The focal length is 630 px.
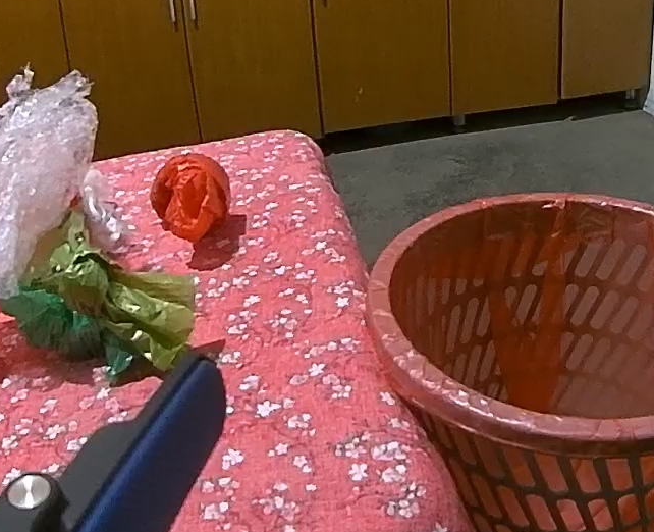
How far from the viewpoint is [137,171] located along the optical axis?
658 mm

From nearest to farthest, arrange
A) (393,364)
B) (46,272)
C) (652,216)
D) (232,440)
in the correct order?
(232,440) < (393,364) < (46,272) < (652,216)

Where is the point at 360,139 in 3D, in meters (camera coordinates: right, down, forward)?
(0.103, -0.410, 2.010)

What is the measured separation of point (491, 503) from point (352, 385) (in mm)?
121

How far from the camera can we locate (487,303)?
51.8 cm

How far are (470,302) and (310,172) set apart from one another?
0.656ft

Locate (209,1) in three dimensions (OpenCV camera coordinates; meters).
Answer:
(-0.365, -0.726, 1.656)

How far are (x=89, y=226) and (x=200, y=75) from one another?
4.557 feet

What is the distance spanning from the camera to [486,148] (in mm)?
1844

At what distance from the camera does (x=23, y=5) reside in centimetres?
158.1

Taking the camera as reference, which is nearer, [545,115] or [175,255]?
[175,255]

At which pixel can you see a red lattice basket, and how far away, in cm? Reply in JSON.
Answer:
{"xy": [574, 324], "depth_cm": 52.0}

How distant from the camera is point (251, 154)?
25.66 inches

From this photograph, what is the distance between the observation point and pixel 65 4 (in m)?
1.60

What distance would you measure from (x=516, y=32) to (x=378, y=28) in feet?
1.46

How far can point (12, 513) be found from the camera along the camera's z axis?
7.3 centimetres

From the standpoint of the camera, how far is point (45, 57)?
1.67 metres

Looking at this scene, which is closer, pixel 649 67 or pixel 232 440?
pixel 232 440
